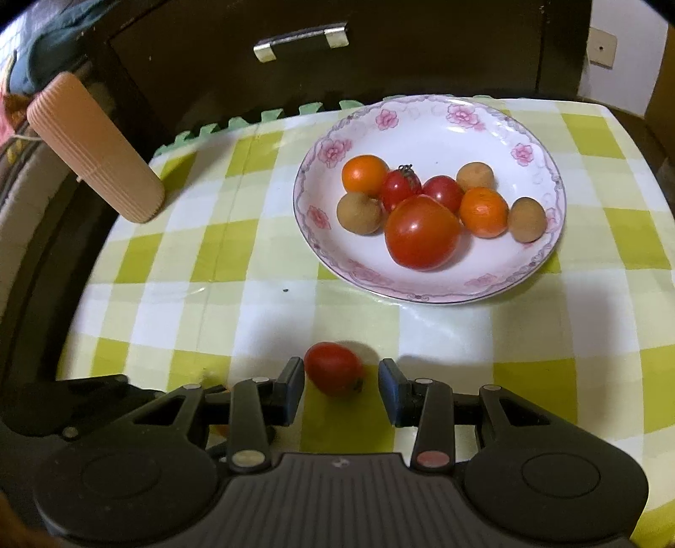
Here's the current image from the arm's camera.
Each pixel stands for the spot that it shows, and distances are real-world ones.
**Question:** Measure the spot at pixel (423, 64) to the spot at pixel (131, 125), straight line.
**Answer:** ~38.8 cm

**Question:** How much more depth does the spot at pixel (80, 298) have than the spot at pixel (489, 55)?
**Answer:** ~6.7 cm

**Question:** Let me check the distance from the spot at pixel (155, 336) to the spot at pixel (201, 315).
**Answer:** ~4.9 cm

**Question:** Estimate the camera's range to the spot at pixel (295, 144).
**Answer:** ~27.4 cm

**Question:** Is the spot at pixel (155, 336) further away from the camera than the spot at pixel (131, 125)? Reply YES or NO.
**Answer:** NO

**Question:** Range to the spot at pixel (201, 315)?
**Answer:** ~22.3 cm

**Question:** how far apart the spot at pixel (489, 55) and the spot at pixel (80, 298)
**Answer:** ~49.4 cm

